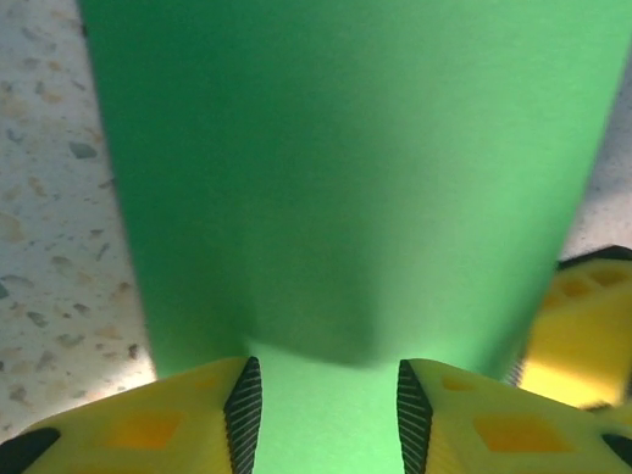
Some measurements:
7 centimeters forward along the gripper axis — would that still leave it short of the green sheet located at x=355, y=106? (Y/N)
N.
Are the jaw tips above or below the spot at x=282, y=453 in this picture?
Above.
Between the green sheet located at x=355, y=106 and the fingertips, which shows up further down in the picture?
The fingertips.
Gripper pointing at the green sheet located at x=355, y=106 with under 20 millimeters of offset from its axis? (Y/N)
N.
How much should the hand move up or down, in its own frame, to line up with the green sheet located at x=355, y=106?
Up: 4.6 centimeters.
